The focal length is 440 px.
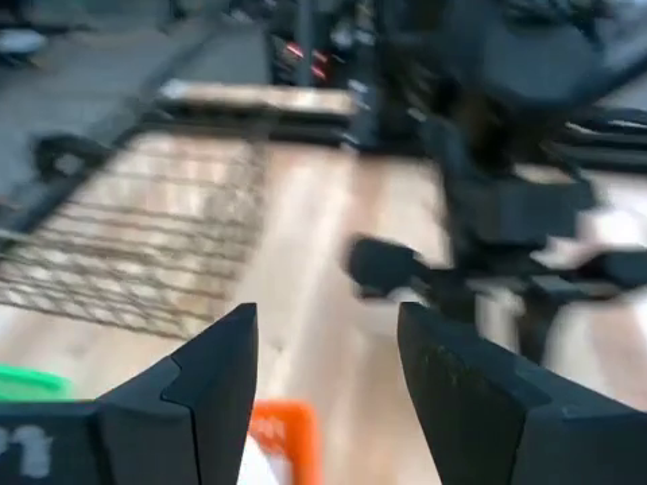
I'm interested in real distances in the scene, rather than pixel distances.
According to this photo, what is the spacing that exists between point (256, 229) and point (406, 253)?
208 mm

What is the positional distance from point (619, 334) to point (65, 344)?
0.443m

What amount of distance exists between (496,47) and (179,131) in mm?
499

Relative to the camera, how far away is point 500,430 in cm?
6.7

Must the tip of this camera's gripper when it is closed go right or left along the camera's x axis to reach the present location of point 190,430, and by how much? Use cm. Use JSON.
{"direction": "left", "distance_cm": 1.9}

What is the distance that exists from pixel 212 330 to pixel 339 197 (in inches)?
16.66

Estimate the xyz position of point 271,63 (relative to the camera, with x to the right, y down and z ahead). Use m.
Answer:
(-0.291, -0.988, 2.403)

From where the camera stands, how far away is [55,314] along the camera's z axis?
36.0 centimetres

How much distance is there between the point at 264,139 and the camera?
23.84 inches

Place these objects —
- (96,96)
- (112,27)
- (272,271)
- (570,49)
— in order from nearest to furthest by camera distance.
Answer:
(570,49) → (272,271) → (96,96) → (112,27)

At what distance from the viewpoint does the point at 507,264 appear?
10.95 inches

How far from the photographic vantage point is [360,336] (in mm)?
352

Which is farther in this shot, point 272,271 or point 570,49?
point 272,271

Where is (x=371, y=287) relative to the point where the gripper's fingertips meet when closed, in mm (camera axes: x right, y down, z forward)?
(28, 9, 175)

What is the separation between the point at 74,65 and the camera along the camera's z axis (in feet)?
10.862

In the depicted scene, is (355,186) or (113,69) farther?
(113,69)

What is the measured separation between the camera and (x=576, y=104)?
223mm

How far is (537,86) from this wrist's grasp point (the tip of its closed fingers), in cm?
18.2

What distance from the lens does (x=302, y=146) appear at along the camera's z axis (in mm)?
596

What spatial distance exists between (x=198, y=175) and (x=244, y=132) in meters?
0.115

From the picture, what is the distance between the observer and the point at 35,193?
0.476 metres

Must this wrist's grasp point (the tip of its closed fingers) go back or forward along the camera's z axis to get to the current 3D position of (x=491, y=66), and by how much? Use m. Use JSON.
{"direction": "forward", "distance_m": 0.123}

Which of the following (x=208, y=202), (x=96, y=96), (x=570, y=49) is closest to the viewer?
(x=570, y=49)

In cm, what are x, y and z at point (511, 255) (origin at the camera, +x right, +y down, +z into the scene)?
(11.5, 0.8, 27.7)

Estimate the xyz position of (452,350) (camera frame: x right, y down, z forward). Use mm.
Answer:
(23, 20, 81)

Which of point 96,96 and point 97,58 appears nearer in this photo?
point 96,96

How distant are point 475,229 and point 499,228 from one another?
2.3 centimetres
